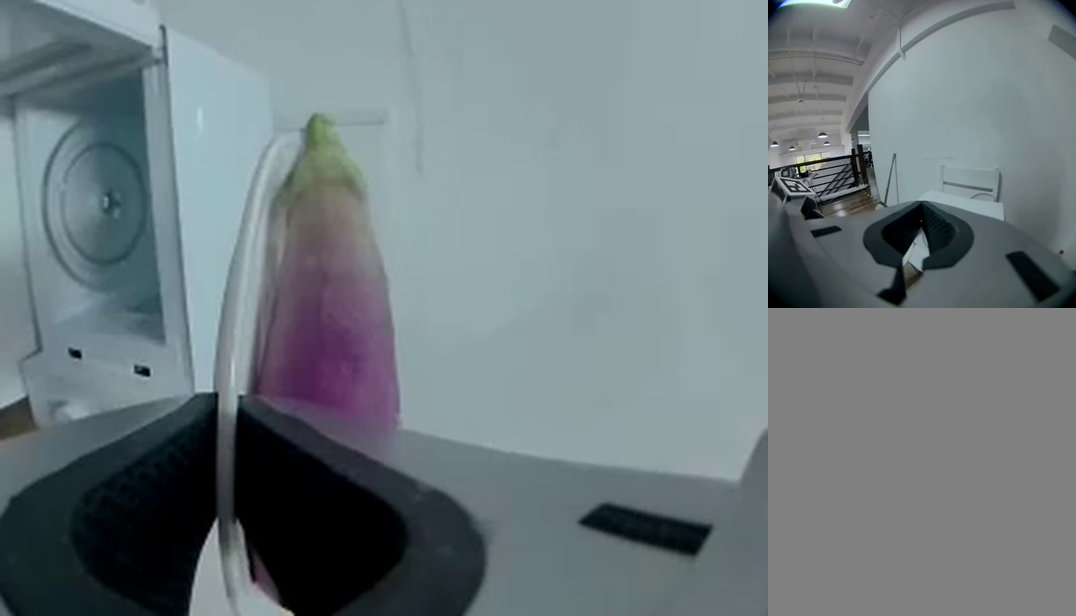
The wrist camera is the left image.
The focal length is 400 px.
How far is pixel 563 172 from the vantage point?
60.6 centimetres

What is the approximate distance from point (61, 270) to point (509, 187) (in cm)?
63.5

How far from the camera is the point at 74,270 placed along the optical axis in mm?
381

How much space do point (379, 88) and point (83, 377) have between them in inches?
22.75

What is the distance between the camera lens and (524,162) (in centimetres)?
60.2

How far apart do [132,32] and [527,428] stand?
80.8 cm

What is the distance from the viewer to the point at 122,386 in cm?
35.9

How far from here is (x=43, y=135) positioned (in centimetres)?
30.4

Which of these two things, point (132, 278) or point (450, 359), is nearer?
point (132, 278)

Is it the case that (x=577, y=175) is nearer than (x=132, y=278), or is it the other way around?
(x=132, y=278)

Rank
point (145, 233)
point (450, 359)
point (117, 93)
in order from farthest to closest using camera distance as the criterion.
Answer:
point (450, 359), point (145, 233), point (117, 93)

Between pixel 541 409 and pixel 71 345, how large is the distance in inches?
28.59

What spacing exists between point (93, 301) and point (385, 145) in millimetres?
482

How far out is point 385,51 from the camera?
1.792 feet

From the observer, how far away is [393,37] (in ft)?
1.771

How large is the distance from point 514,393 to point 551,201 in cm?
31.6

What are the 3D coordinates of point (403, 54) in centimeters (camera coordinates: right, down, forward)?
(5.5, -37.6, 54.8)

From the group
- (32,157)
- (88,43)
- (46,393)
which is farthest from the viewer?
(46,393)

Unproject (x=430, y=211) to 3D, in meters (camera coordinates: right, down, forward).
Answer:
(0.075, -0.145, 0.631)

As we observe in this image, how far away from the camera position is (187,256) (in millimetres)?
315

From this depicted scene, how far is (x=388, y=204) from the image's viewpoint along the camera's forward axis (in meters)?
0.623

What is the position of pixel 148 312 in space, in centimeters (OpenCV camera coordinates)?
(-28.1, 1.6, 43.2)
